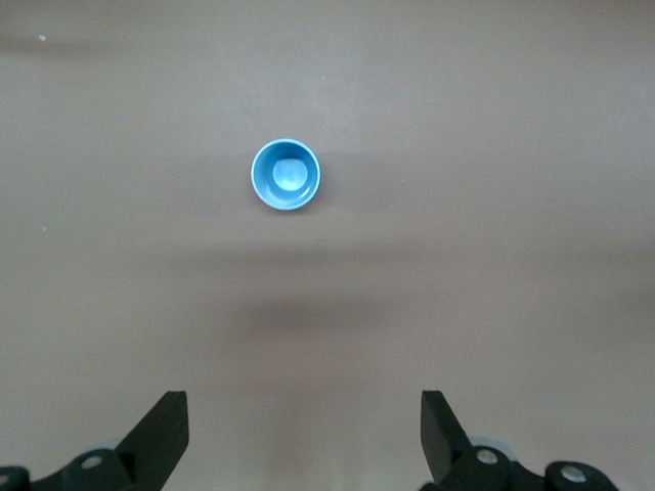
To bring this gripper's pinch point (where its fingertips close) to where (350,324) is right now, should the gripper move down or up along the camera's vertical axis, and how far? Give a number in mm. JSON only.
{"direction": "down", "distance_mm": 52}

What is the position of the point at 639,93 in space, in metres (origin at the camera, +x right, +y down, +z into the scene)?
(0.435, -0.221, 0.555)

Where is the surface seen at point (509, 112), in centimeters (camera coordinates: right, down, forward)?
(25.0, -19.3, 55.1)

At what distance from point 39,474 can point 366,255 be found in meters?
0.604

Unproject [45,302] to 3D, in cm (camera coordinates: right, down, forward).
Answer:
(-41.3, 7.6, 56.9)

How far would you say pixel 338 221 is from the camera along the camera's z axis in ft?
1.888

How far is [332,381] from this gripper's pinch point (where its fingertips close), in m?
0.474

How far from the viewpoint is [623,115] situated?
1.841 feet

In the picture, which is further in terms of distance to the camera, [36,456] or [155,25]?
[36,456]

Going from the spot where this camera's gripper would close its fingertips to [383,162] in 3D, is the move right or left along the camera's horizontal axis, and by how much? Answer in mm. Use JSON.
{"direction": "right", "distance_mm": 85}

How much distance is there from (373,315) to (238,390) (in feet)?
0.777

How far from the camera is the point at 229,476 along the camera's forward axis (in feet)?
2.067

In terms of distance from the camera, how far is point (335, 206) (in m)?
0.571

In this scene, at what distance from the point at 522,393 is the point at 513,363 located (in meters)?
0.056

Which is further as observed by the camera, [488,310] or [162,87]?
[488,310]

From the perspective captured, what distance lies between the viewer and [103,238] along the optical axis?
55.7 cm

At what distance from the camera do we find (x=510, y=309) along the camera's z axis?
0.616 meters

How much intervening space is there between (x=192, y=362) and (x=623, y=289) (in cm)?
67.7

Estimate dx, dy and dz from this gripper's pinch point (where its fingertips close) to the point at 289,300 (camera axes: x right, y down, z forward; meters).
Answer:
(-0.052, 0.013, 0.428)

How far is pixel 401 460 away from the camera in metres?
0.635

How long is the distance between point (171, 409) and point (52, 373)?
0.594 m

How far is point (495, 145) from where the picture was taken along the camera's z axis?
0.561 metres

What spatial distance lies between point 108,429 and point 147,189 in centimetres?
37.3

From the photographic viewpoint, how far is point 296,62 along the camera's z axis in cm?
52.6

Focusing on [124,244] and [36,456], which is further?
[36,456]
